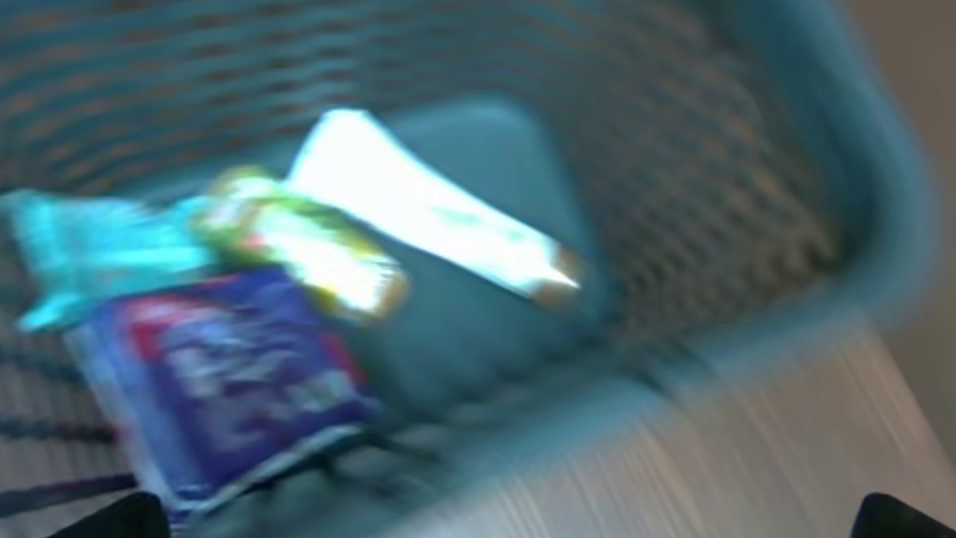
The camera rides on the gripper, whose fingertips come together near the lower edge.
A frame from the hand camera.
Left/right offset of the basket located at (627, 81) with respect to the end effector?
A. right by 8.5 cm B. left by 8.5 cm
A.
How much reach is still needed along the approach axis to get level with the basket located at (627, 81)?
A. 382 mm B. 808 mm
A.
